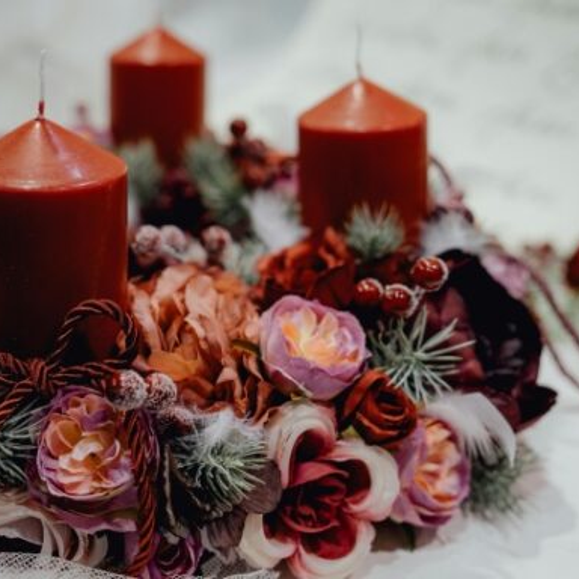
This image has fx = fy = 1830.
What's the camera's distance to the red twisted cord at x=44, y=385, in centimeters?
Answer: 74.4 cm
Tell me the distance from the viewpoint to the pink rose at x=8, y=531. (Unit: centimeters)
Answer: 74.1 cm
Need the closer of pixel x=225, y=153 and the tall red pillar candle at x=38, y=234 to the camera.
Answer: The tall red pillar candle at x=38, y=234
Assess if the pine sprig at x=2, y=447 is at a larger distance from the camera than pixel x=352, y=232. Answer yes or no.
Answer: No
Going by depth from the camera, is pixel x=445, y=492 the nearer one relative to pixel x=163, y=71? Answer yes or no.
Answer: Yes
